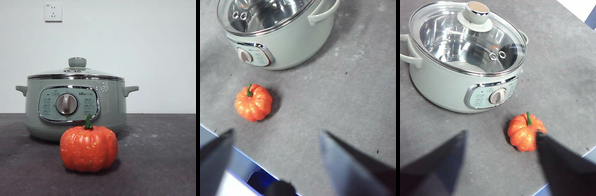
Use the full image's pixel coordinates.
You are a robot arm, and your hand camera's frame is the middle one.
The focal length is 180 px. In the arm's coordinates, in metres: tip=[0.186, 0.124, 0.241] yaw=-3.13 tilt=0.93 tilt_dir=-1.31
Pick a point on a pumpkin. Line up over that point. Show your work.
Pumpkin: pixel (253, 102)
Spot straight below the gripper: (317, 175)
Error right in the image ≈ -0.112 m
Error up in the image ≈ 0.136 m
Image right, in the arm's axes = (cos(yaw), sin(yaw)) = (cos(-3.13), sin(-3.13)) = (-1.000, -0.012)
Image up, in the arm's axes = (-sin(yaw), cos(yaw)) = (0.012, -1.000)
Move = error right × image right + error up × image up = -0.112 × (-1.000, -0.012) + 0.136 × (0.012, -1.000) = (0.114, -0.135) m
Target = tip + move = (0.186, 0.124) + (0.114, -0.135) = (0.300, -0.011) m
Distance to move = √(0.114² + (-0.135)²) = 0.177 m
Lined up already (within 0.02 m)? 0.177 ≥ 0.02, so no
